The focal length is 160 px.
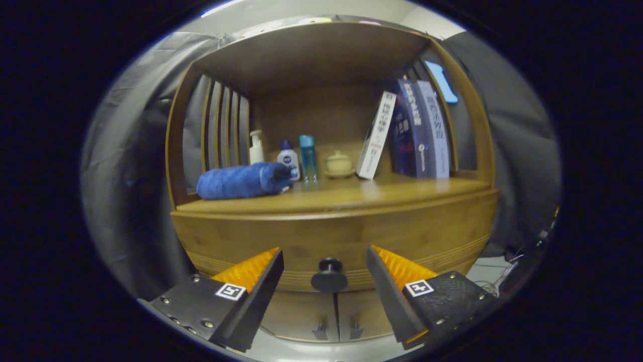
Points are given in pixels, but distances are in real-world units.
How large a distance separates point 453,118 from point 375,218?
29.12 inches

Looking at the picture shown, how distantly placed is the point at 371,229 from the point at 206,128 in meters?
0.402

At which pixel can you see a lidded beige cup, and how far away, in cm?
(339, 164), 42.0 cm

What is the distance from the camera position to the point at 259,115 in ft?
1.684

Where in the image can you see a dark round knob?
(329,275)

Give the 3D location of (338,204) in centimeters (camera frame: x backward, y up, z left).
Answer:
(-18.8, -2.3, -1.5)

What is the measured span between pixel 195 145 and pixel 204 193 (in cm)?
46.0

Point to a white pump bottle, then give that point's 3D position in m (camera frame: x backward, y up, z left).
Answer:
(256, 147), at (-0.455, 0.141, 0.205)

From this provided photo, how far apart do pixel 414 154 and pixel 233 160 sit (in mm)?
471

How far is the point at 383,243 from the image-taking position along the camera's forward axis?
17.5 centimetres

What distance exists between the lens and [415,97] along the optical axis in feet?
0.894

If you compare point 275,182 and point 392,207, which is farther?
point 275,182

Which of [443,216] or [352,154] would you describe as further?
[352,154]

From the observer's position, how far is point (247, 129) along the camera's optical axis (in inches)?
19.69

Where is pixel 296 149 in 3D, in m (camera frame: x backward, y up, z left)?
(-0.523, 0.144, 0.093)

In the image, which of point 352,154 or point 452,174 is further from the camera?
point 352,154

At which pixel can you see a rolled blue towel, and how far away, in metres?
(243, 181), 0.250 metres

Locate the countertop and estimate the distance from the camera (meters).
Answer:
(341, 196), 0.226 meters

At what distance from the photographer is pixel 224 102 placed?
34.4 centimetres

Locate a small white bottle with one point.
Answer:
[289,160]

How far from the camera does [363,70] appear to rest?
1.202ft

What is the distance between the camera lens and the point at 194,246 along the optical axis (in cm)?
19.8

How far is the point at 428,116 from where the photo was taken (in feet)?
0.848
